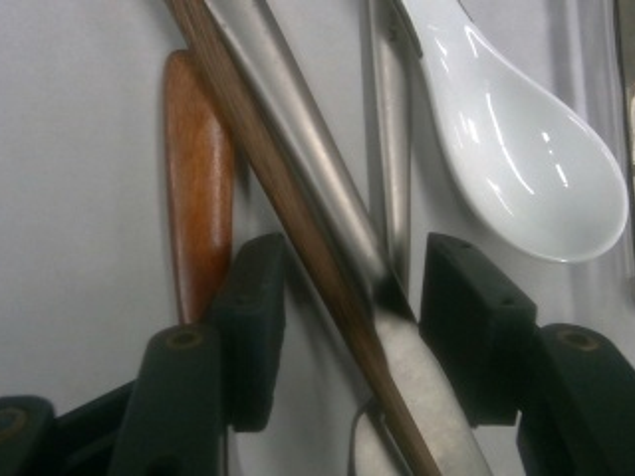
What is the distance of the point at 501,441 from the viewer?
121 mm

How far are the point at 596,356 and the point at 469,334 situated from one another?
0.75 inches

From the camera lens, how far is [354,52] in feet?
0.380

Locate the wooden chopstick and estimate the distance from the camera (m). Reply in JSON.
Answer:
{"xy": [292, 211], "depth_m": 0.087}

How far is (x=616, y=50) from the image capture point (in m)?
0.135

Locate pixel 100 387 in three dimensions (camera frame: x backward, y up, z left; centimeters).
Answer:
(-10.3, -3.6, 5.2)

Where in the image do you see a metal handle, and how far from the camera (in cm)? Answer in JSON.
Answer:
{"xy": [322, 179], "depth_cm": 8.8}

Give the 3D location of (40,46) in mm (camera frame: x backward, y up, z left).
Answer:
(-96, 43, 63)

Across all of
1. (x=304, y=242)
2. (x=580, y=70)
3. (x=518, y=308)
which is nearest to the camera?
(x=518, y=308)

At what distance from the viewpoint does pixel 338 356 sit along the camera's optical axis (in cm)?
11.8

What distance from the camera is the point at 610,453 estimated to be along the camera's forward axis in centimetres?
4.5

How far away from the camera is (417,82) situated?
11.6 centimetres

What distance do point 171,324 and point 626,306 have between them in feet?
0.472

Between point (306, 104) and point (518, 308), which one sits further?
point (306, 104)

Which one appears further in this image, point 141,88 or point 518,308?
point 141,88

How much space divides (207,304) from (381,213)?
0.054 meters

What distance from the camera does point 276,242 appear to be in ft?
0.292

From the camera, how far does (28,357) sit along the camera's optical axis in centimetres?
9.9
